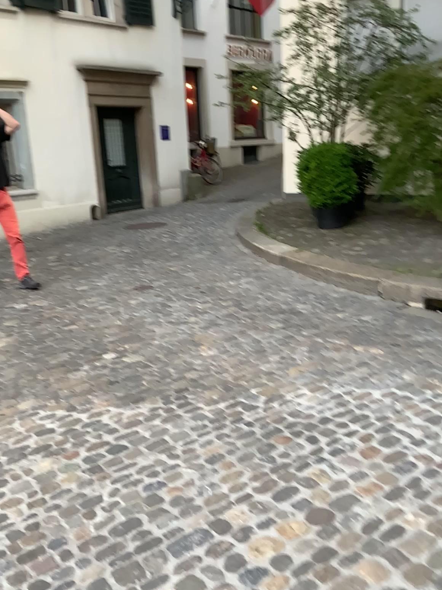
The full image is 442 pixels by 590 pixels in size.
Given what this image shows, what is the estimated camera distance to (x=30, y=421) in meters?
3.25

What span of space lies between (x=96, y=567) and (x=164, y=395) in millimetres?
1401

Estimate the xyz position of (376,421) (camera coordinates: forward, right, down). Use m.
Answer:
(2.99, 0.76, 0.62)

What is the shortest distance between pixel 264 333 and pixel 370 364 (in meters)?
0.93

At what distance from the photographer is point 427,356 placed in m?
3.78

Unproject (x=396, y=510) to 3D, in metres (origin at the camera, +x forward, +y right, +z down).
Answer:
(2.31, 0.67, 0.82)

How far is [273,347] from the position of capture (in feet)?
13.5

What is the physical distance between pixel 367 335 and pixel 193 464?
193 cm

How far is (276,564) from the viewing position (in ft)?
6.82

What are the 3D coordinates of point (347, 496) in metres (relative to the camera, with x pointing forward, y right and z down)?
(2.42, 0.51, 0.80)

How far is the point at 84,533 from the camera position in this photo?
2319 millimetres

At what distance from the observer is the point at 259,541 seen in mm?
2199

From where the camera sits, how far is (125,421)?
3.19 metres

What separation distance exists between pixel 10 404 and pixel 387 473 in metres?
2.13

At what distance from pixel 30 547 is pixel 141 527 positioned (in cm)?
42

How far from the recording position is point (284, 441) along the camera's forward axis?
2879 mm

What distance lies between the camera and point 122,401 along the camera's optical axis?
3431mm
